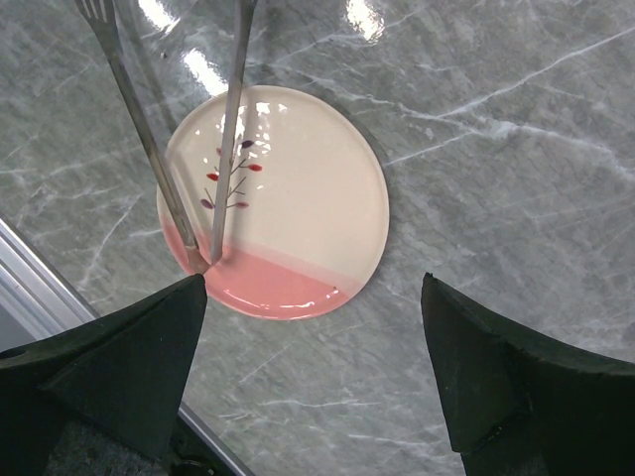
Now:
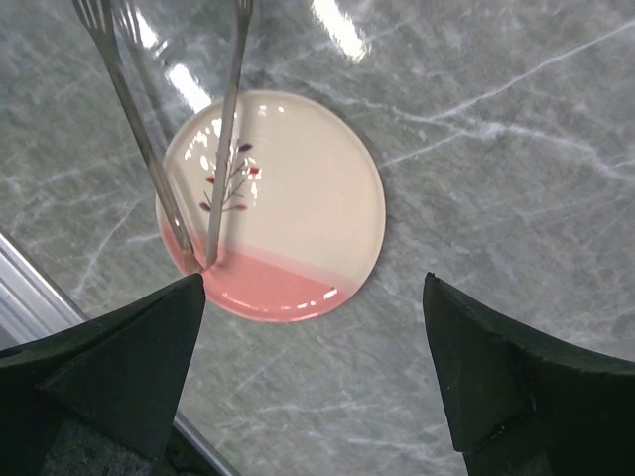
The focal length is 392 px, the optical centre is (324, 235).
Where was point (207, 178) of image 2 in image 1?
[208, 175]
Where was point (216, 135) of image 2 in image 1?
[219, 130]
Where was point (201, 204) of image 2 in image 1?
[202, 201]
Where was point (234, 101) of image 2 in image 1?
[238, 96]
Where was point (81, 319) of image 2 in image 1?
[87, 311]
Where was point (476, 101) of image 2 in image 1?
[488, 98]
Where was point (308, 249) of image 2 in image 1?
[310, 248]
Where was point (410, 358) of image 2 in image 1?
[412, 358]
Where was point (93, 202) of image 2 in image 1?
[96, 196]
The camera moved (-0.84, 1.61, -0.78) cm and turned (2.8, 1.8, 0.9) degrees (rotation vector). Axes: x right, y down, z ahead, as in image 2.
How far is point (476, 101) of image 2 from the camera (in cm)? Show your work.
Match in image 1: (488, 98)
Lens distortion: small
Without the rotation = (488, 98) rotated by (-2.8, -1.8, -0.9) degrees = (469, 118)
Disparity in y = 118 - 101 = 17 px
Pixels from centre = 118 - 235 = -117 px
Depth = (focal length * move down - pixels from centre * move ahead) / disparity = (392 * 1.61 - (-117) * (-0.78)) / 17 = (631.12 - 91.26) / 17 = 539.86 / 17 = 31.8 cm
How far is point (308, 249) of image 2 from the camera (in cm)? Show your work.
Match in image 1: (310, 248)
Lens distortion: small
Without the rotation = (310, 248) rotated by (-2.8, -1.8, -0.9) degrees = (298, 268)
Disparity in y = 268 - 249 = 19 px
Pixels from centre = 268 - 235 = 33 px
Depth = (focal length * move down - pixels from centre * move ahead) / disparity = (392 * 1.61 - 33 * (-0.78)) / 19 = (631.12 - (-25.74)) / 19 = 656.86 / 19 = 34.6 cm
